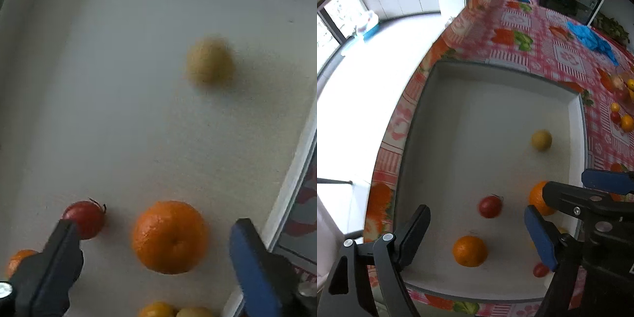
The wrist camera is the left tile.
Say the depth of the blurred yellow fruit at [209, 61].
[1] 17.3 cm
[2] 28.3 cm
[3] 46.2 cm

1

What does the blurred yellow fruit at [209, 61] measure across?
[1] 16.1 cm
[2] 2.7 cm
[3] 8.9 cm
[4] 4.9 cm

2

